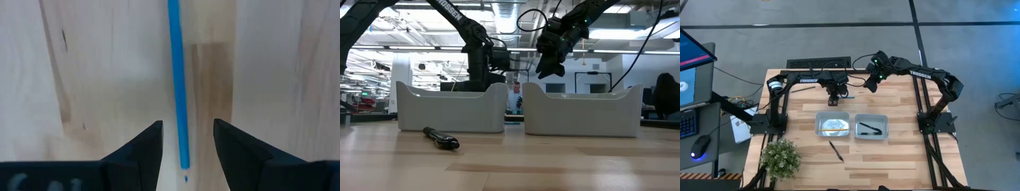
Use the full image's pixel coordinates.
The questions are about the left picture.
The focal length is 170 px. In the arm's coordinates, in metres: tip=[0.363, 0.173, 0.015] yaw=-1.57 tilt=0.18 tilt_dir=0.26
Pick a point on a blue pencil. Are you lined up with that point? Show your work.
Blue pencil: pixel (177, 84)
Going straight down, the gripper lands at: (186, 118)
Offset right in the picture ≈ -0.007 m
Offset up in the picture ≈ 0.025 m
Picture right, in the arm's axes = (cos(yaw), sin(yaw)) = (cos(-1.57), sin(-1.57)) = (0.001, -1.000)
Picture up, in the arm's axes = (-sin(yaw), cos(yaw)) = (1.000, 0.001)
Move = offset right × picture right + offset up × picture up = -0.007 × (0.001, -1.000) + 0.025 × (1.000, 0.001) = (0.025, 0.007) m
New position = tip + move = (0.363, 0.173) + (0.025, 0.007) = (0.388, 0.180) m
Length of the move = √(0.025² + 0.007²) = 0.026 m
Lined up (within 0.02 m)? 0.026 ≥ 0.02, so no
